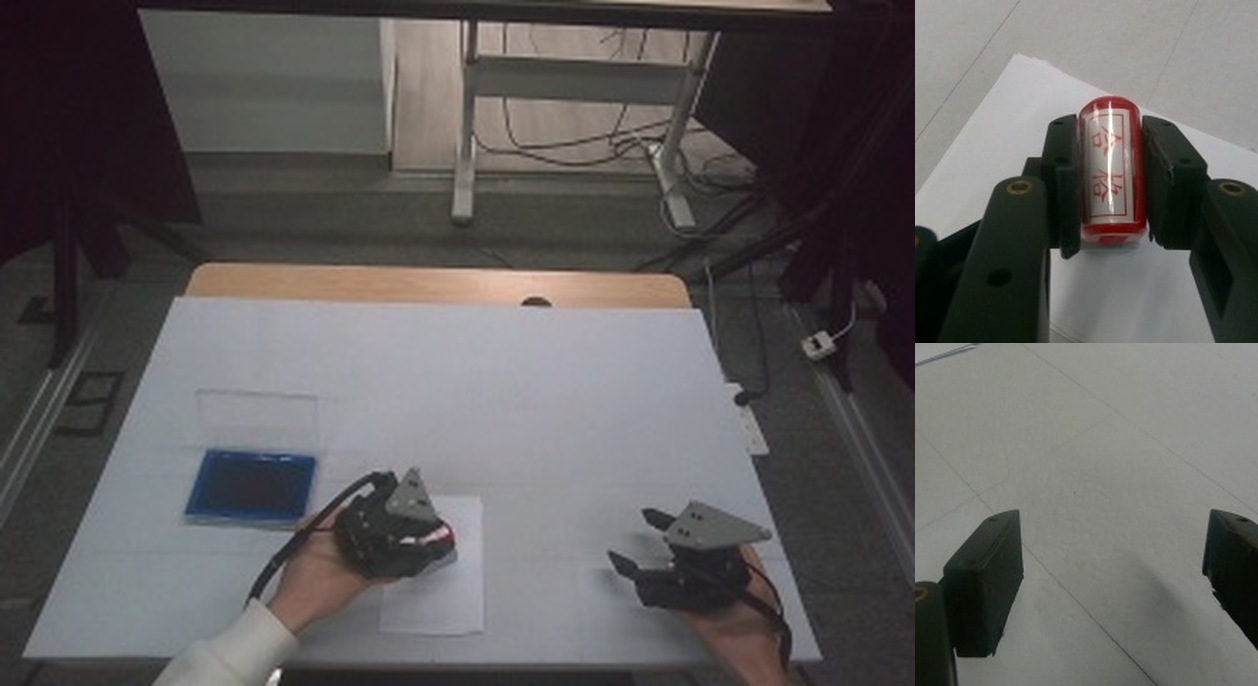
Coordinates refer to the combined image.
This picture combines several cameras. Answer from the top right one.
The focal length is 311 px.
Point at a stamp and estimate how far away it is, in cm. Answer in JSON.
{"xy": [1111, 172], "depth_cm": 10.2}
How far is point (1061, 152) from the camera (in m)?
0.090
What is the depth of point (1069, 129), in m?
0.104
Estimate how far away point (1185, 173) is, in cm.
8.2
